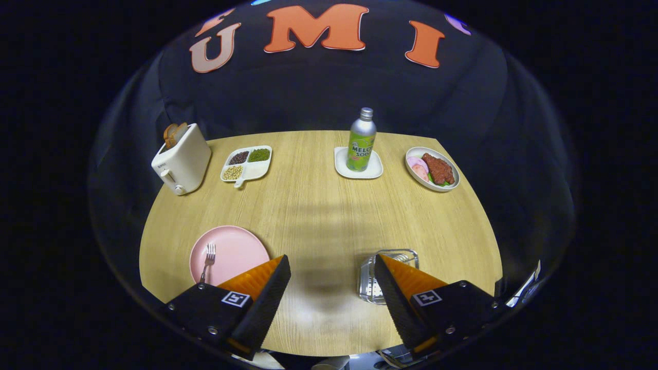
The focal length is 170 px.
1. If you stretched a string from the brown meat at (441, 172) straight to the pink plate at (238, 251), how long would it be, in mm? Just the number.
575
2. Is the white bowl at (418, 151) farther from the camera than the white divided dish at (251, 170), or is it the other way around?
white bowl
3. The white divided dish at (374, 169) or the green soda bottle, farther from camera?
white divided dish
